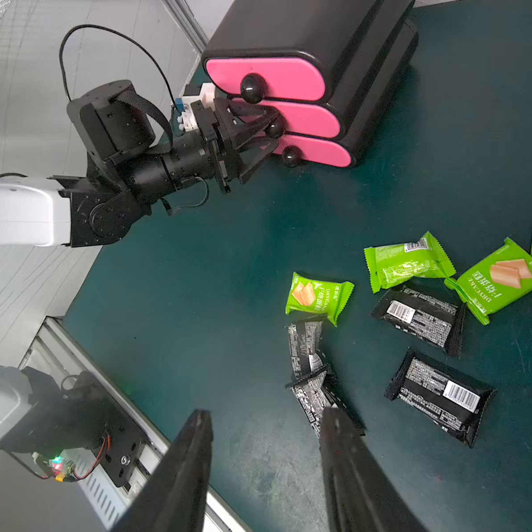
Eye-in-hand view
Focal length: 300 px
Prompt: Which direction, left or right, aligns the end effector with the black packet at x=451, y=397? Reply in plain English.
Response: Right, as far as I can tell.

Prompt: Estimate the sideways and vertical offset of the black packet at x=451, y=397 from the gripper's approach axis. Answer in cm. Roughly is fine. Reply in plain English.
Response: Move the gripper 18 centimetres right and 15 centimetres down.

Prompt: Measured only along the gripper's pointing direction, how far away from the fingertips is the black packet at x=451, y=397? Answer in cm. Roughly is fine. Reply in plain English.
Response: Approx. 14 centimetres.

